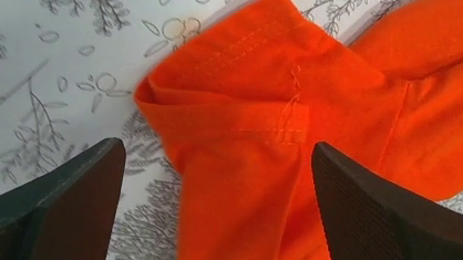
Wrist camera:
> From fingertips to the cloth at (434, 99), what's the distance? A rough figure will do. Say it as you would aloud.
Eleven centimetres.
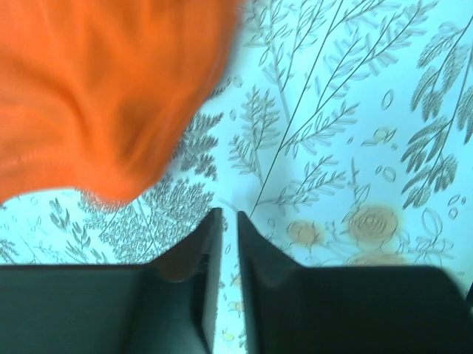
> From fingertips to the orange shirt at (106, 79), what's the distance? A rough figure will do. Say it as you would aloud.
Nine centimetres.
